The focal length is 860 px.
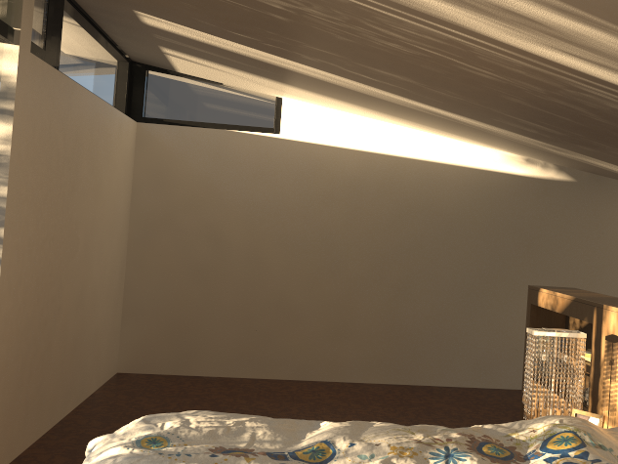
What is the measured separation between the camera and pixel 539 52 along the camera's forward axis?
3.78 metres

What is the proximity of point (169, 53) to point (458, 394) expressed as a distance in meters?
3.40

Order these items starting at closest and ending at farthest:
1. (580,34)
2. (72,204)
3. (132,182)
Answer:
(580,34) → (72,204) → (132,182)

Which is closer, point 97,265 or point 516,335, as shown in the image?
point 97,265

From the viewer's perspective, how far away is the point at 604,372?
3.94 meters

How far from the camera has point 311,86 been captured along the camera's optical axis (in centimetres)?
622

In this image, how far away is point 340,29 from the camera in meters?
4.32

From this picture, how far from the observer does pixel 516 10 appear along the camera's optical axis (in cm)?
327

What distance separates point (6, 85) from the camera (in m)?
4.06

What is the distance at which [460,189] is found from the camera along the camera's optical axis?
7.11 meters

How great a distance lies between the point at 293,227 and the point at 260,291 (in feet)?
1.91

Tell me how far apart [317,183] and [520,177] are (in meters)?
1.71

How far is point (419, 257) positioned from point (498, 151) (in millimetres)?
1113

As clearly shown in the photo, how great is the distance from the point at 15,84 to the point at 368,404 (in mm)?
3360

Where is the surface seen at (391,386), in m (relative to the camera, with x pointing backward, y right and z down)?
(-7.02, 0.67, 1.25)

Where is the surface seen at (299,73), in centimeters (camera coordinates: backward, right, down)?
(-584, -6, -107)

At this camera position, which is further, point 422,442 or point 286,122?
point 286,122

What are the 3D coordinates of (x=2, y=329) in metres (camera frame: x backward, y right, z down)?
(-4.19, -1.39, 0.44)

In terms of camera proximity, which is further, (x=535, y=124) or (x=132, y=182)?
(x=132, y=182)

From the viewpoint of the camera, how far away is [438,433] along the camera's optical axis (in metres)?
2.72

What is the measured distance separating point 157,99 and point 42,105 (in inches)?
105

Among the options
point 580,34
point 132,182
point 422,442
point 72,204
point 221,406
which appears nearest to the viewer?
point 422,442

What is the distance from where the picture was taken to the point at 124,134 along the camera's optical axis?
6605 millimetres
